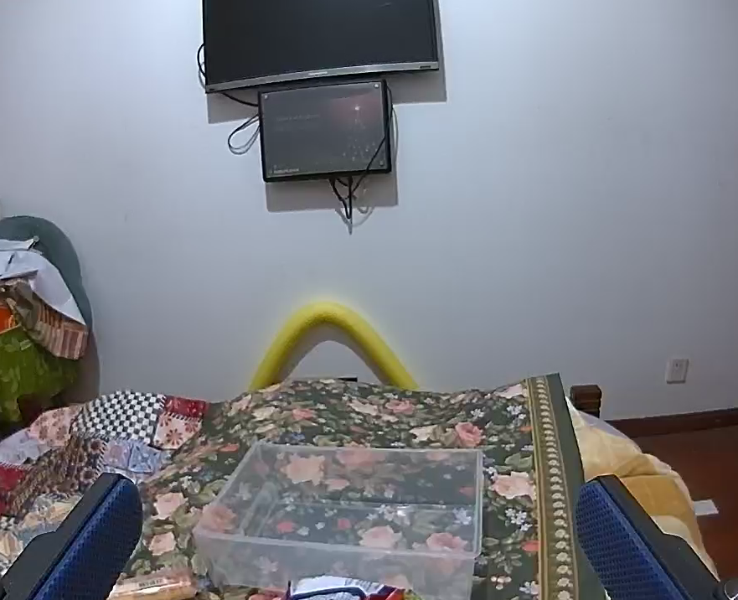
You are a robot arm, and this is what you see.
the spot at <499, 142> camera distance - 1.526 m
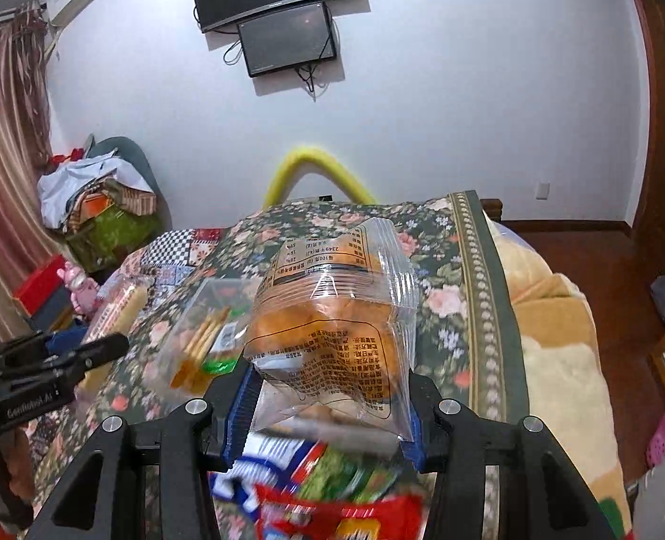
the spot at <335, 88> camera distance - 1.123 m
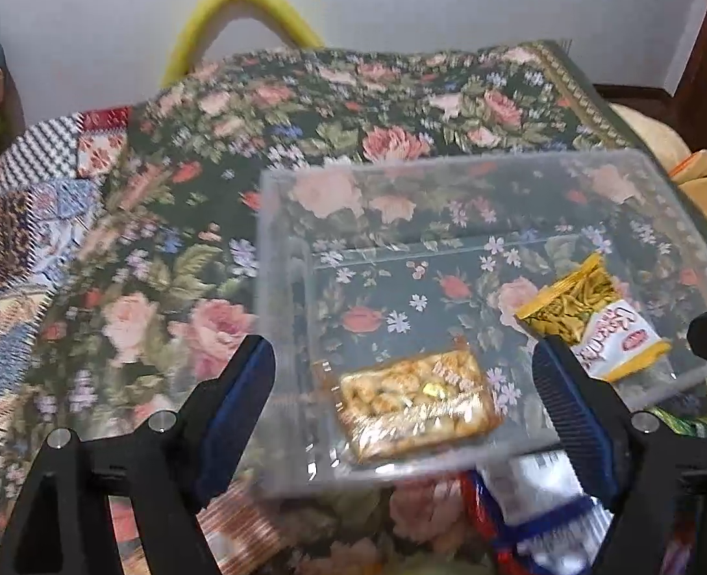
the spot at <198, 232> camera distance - 0.272 m
